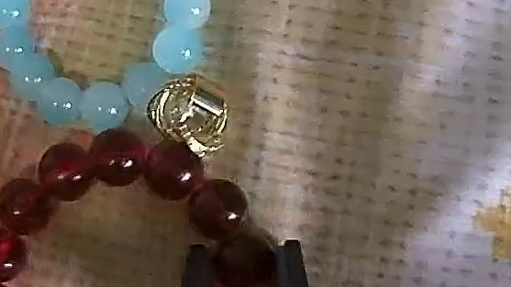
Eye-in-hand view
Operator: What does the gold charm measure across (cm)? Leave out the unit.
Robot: 1.9
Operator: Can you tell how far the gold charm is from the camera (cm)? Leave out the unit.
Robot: 12.8
